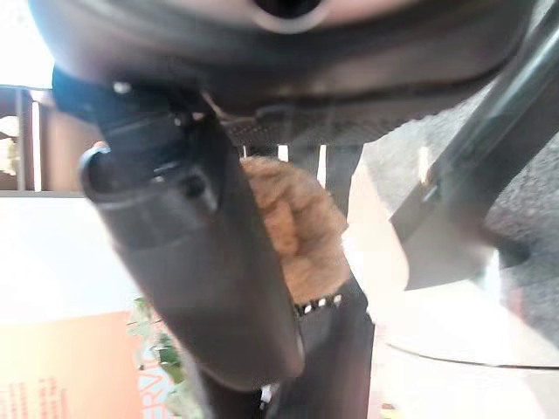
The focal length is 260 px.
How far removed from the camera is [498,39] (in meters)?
0.05

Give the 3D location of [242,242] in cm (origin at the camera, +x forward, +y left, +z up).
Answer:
(7.0, 1.0, -0.7)

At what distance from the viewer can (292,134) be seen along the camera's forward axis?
0.249ft

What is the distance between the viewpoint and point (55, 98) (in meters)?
0.05

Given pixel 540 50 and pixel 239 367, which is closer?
pixel 239 367

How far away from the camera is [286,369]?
0.09 metres

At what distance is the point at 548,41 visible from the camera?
0.676 feet

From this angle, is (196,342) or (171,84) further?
(196,342)

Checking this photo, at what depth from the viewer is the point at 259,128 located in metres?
0.07

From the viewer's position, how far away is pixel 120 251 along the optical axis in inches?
2.41

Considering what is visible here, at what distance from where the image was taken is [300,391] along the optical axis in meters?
0.13

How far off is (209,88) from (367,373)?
13.5cm

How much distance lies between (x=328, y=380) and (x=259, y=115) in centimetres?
12.1

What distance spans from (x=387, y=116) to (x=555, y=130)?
0.910ft

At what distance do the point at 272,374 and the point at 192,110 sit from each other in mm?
86

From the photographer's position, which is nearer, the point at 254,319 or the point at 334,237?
the point at 254,319

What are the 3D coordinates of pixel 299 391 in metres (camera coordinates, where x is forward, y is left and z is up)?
(0.130, -0.010, -0.086)
